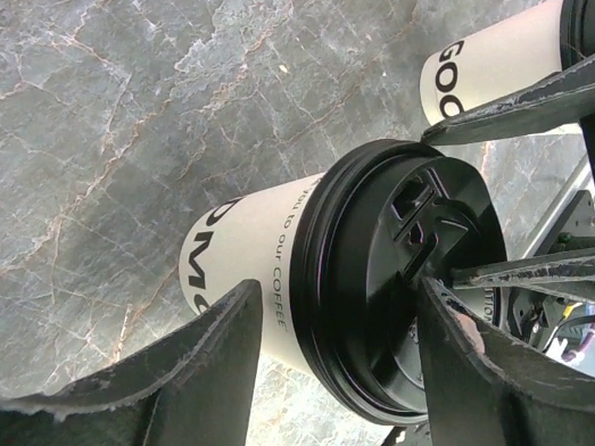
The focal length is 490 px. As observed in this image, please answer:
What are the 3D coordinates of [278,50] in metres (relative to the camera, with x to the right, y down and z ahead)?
(-0.010, -0.090, 0.259)

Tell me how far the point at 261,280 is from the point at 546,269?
87mm

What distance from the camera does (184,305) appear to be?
0.226m

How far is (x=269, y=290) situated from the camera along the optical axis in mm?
150

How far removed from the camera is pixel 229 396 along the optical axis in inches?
4.04

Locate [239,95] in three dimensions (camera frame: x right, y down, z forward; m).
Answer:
(-0.028, -0.063, 0.245)

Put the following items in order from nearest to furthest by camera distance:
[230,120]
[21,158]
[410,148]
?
[410,148]
[21,158]
[230,120]

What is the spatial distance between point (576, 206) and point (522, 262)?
0.387 m

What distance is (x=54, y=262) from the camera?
0.637ft

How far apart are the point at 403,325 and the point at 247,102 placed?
15.0 centimetres

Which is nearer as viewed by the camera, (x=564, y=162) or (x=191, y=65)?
(x=191, y=65)

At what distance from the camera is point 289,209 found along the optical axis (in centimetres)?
15.4

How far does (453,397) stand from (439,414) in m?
0.016

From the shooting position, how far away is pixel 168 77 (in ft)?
0.732

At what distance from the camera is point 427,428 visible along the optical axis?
330 mm

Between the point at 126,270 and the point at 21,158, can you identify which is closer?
the point at 21,158

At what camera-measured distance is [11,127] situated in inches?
7.36

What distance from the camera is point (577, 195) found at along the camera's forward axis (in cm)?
48.4

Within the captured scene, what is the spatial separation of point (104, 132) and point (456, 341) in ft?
0.551

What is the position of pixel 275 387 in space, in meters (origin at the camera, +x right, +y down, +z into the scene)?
(-0.011, 0.085, 0.255)

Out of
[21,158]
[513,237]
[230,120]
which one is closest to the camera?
[21,158]

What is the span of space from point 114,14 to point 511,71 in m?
0.204

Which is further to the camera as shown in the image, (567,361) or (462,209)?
(567,361)
